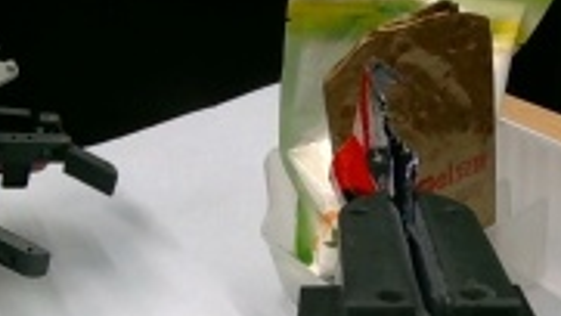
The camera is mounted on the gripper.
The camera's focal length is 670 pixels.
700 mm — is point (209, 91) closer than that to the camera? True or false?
false
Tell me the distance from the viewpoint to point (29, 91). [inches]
approximately 48.4 in
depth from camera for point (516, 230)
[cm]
approximately 35.9 cm
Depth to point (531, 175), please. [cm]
approximately 37.7 cm
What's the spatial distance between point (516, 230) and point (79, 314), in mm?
approximately 281 mm
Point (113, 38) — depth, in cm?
approximately 128.5 cm
